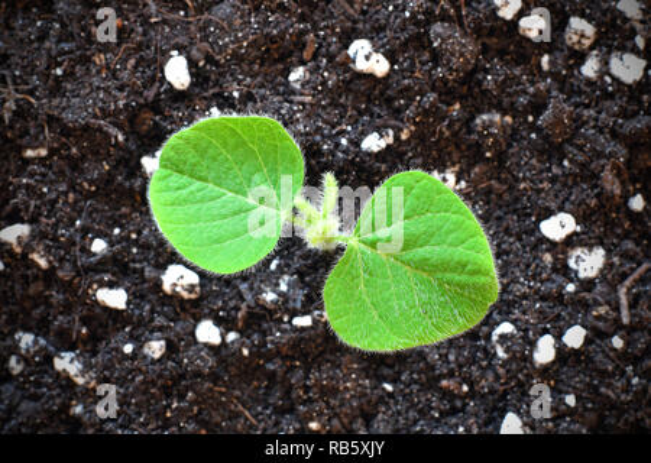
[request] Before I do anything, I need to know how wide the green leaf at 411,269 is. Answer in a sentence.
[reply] The span of the green leaf at 411,269 from edge to edge is 2.6 cm.
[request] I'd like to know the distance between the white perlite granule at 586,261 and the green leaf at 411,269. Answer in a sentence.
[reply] In the real scene, the white perlite granule at 586,261 and the green leaf at 411,269 are separated by 3.7 cm, point to point.
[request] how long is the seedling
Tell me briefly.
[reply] The longest measurement of the seedling is around 5.3 cm.
